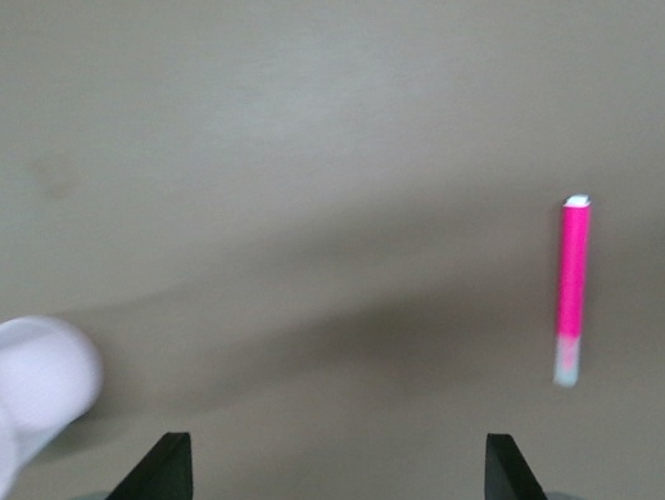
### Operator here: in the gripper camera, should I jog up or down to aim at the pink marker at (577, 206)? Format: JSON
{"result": "up"}

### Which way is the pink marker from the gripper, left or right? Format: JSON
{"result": "right"}

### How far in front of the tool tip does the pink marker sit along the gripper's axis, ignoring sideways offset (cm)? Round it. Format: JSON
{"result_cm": 17}

